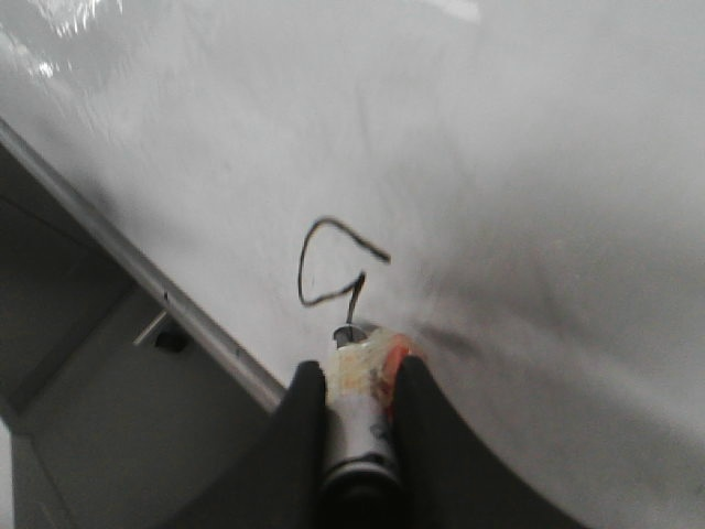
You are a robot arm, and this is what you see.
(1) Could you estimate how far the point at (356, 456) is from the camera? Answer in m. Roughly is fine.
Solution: About 0.08m
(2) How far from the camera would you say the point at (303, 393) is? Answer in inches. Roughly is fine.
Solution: About 4in
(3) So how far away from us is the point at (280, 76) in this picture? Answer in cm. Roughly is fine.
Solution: About 19cm
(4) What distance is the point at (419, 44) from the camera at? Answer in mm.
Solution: About 156mm
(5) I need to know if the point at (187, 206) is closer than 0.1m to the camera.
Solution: Nope
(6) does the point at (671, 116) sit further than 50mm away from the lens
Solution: Yep
